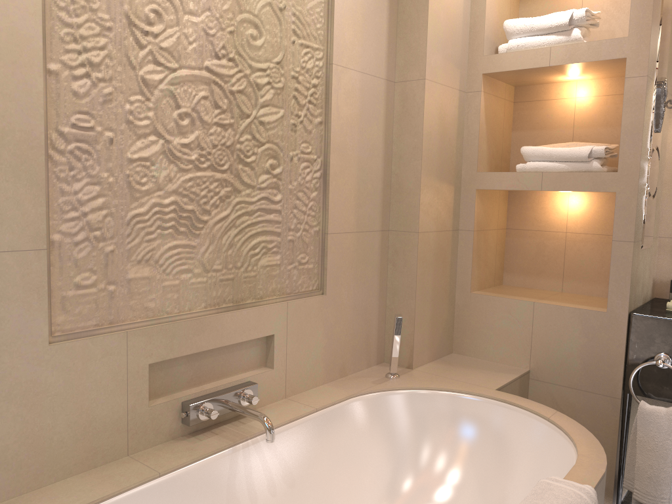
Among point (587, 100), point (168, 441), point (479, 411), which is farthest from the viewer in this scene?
point (587, 100)

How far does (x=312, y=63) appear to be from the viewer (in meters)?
2.14

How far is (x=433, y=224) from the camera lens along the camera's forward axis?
2576 millimetres

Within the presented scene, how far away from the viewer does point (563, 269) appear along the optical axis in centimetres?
284

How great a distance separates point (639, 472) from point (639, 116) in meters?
1.38

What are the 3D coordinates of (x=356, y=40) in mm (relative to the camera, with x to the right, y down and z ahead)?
(78, -829, 2281)

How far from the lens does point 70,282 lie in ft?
4.92

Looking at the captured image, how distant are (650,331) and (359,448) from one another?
1224mm

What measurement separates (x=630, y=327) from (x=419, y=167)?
3.49ft

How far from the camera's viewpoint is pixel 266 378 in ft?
6.73

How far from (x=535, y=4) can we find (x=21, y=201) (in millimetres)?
2517

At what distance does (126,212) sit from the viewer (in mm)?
1608

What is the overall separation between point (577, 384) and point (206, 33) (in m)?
2.00

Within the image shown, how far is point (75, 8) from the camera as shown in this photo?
145 cm

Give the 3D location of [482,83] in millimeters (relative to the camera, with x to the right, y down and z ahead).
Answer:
(666, -768, 2656)

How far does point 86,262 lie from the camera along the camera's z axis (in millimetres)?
1531

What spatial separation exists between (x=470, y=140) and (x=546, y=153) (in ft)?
1.15

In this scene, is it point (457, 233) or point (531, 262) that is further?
point (531, 262)

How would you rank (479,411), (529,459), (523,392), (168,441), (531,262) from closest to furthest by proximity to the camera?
(168,441) → (529,459) → (479,411) → (523,392) → (531,262)

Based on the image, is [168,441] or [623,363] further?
[623,363]

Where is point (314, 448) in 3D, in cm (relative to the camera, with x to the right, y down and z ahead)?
(-7, 67, 199)

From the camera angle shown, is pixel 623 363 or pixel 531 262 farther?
pixel 531 262

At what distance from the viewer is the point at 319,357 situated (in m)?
2.28
